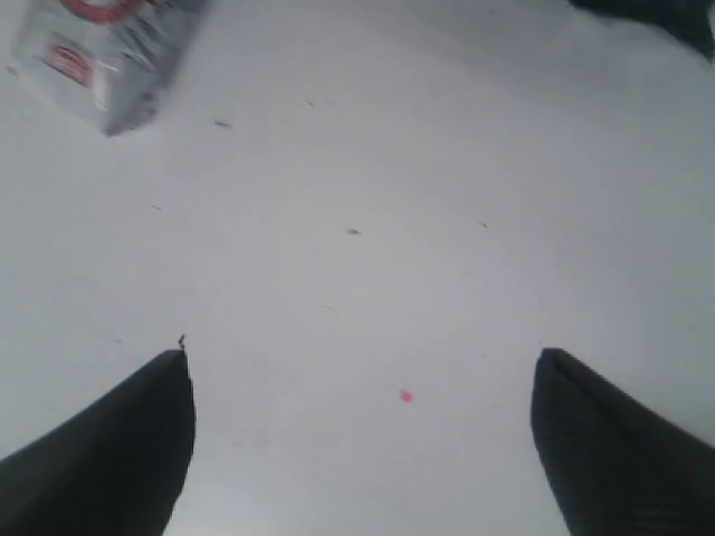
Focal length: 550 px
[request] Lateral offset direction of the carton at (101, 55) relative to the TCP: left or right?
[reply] left
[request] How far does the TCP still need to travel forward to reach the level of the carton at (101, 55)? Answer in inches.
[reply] 4.7
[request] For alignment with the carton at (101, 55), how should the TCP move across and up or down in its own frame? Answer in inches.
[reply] left 3.8, up 2.6
